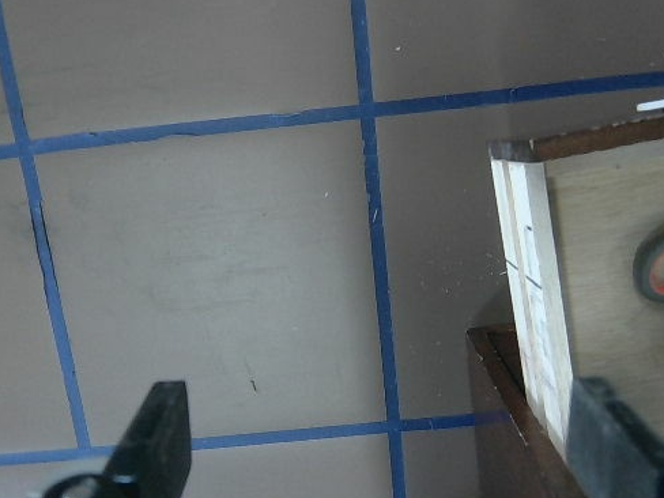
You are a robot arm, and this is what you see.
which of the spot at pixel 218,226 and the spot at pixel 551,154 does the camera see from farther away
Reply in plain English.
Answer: It would be the spot at pixel 218,226.
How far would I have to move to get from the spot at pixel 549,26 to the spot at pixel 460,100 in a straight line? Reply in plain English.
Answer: The distance is about 73 mm.
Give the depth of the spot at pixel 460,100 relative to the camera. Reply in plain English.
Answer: The depth is 422 mm.
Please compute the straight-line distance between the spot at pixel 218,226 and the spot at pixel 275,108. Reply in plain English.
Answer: That's roughly 91 mm.
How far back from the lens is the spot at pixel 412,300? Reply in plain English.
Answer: The spot at pixel 412,300 sits about 455 mm away.
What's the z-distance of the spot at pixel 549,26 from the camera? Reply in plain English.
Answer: About 411 mm.
